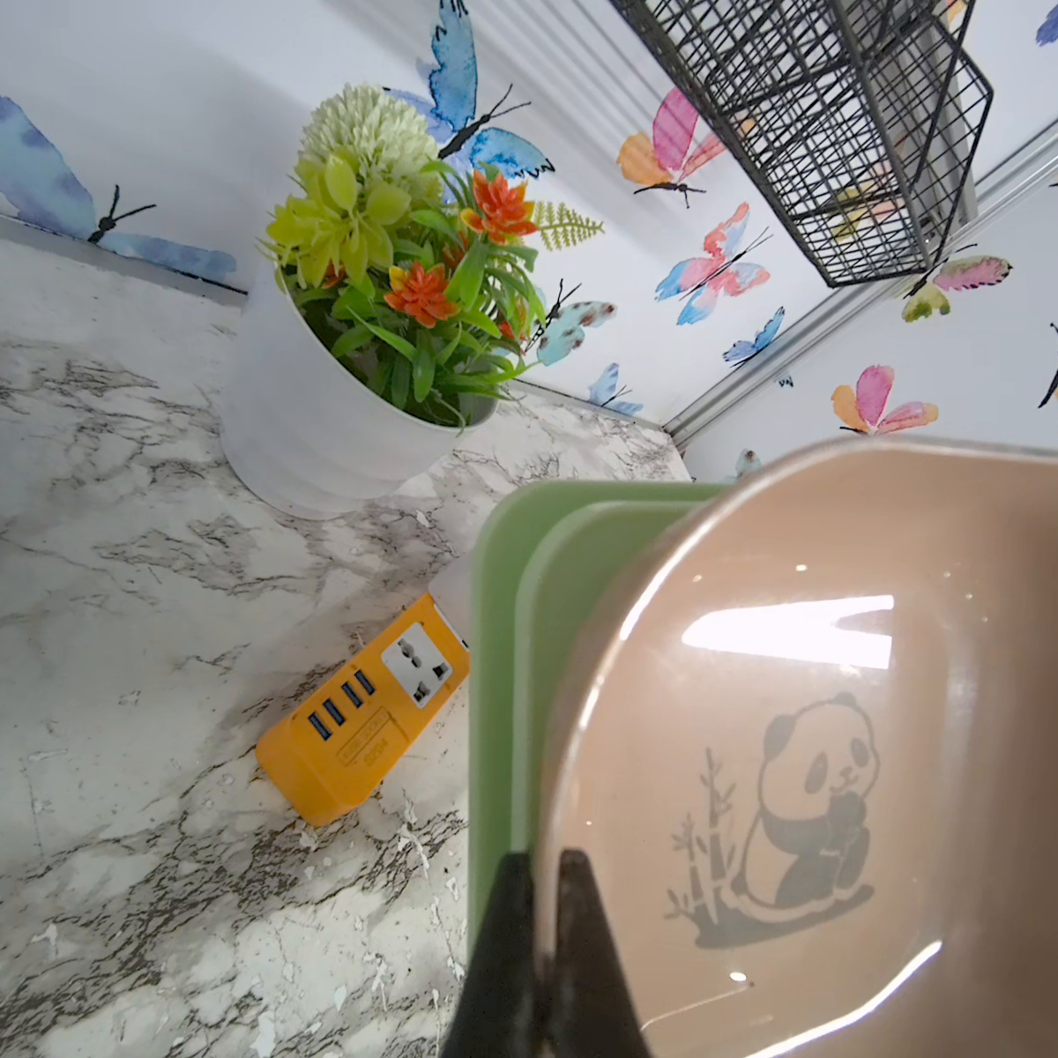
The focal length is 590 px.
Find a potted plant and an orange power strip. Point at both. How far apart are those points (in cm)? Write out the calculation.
Potted plant: pixel (393, 321), depth ~ 25.5 cm
Orange power strip: pixel (329, 751), depth ~ 26.0 cm
Difference in the image plane ~ 17.7 cm
Depth difference = 26.0 - 25.5 = 0.5 cm
Distance = sqrt(difference in the image plane**2 + depth difference**2) = sqrt(17.7**2 + 0.5**2) = 17.7 cm
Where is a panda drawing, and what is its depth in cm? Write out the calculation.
Position in the image: (805, 846)
Edges: (787, 922), (838, 695)
Span in pixels = sqrt((838 - 787)**2 + (922 - 695)**2) = 233 px
Real span ~ 5.3 cm
Distance from the camera = focal length * real span / span in pixels = 590 * 5.3 / 233 = 13.4 cm
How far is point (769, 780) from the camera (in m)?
0.136
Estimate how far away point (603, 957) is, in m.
0.075
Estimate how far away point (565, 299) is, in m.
0.556
